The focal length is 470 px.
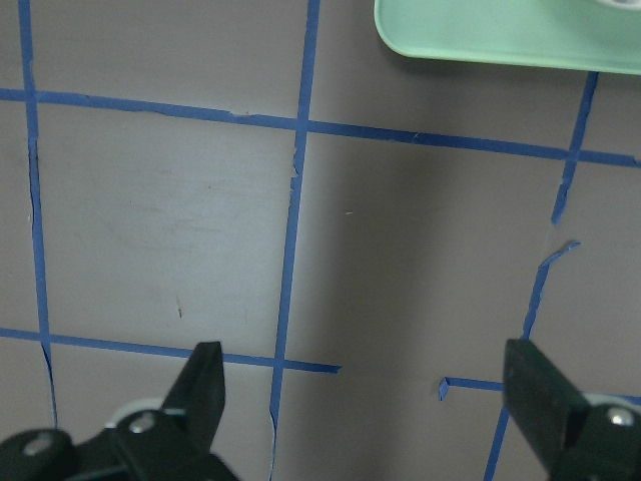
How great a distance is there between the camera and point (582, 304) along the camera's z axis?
1.478 ft

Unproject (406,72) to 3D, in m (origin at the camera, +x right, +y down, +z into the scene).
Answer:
(0.065, -0.140, 0.394)

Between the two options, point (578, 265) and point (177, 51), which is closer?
point (177, 51)

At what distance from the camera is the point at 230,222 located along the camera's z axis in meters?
0.43

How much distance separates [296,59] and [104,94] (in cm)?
17.0

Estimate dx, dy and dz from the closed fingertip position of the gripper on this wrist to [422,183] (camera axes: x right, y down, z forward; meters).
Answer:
(0.072, -0.088, 0.262)

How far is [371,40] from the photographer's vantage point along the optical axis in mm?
388

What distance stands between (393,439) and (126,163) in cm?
38.5

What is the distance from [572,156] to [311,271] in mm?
254

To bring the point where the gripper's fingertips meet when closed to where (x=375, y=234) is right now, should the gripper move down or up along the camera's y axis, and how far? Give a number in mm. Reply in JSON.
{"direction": "up", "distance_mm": 42}

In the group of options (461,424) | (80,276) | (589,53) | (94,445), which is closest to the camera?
(94,445)

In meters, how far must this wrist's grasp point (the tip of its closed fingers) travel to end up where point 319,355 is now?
0.32

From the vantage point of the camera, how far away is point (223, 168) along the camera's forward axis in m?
0.42

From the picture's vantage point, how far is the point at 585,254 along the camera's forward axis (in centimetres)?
43.6

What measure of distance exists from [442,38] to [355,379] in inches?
12.98

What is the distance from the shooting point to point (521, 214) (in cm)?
42.7

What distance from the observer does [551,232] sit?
0.43 metres

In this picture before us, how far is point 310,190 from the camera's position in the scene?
1.395ft

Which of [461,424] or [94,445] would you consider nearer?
[94,445]

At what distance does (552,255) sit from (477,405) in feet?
0.57

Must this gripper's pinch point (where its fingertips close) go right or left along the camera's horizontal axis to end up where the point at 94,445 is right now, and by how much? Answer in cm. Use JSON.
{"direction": "left", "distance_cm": 6.2}

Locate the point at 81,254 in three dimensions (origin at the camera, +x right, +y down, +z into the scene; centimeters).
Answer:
(-23.6, 1.5, 44.7)

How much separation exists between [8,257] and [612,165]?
1.856 feet

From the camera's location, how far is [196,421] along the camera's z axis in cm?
11.6

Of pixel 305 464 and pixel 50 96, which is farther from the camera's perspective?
pixel 305 464

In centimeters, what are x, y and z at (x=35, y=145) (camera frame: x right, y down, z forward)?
(-26.3, -8.3, 41.9)

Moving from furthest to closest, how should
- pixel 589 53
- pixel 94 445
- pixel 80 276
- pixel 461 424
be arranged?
pixel 461 424 > pixel 80 276 > pixel 589 53 > pixel 94 445
